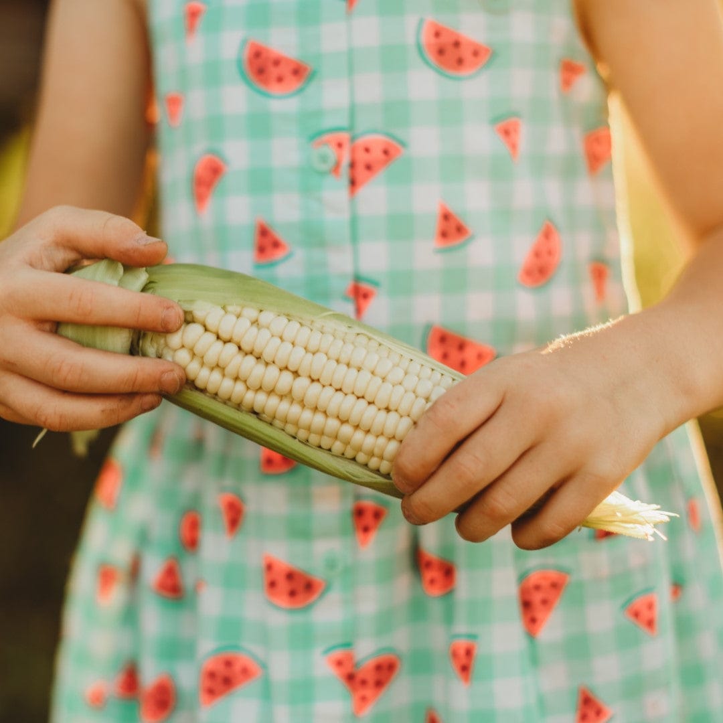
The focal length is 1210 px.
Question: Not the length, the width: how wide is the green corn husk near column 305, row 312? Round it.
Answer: It's about 5 cm across.

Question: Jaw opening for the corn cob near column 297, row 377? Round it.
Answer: I'd put it at 5 cm.

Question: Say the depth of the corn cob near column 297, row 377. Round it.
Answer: 42 cm, roughly.

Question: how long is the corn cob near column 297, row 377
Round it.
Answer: Estimated 22 cm.

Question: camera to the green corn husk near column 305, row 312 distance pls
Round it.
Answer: The depth is 43 cm.

